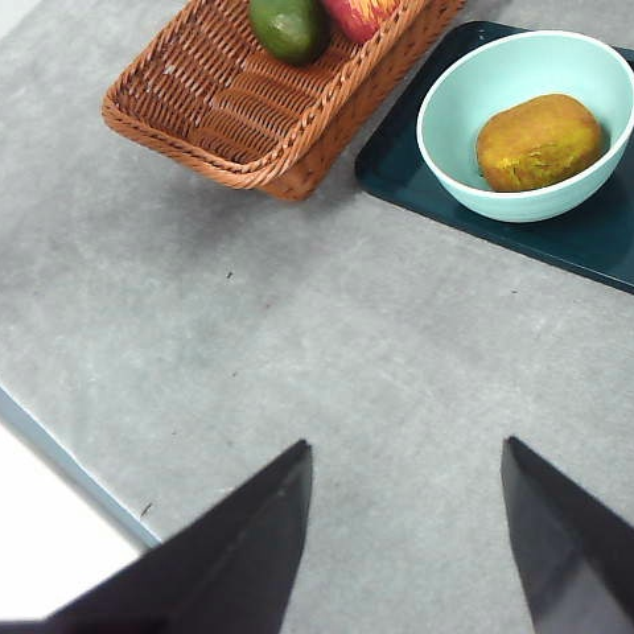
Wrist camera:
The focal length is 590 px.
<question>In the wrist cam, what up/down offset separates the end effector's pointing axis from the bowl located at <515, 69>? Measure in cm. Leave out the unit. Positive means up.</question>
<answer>+8.0</answer>
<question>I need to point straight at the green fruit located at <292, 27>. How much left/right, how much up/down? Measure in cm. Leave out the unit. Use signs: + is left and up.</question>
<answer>+8.1, +11.0</answer>
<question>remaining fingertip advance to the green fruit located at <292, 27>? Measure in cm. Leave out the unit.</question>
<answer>37.5</answer>
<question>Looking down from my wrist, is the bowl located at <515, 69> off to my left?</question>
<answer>no</answer>
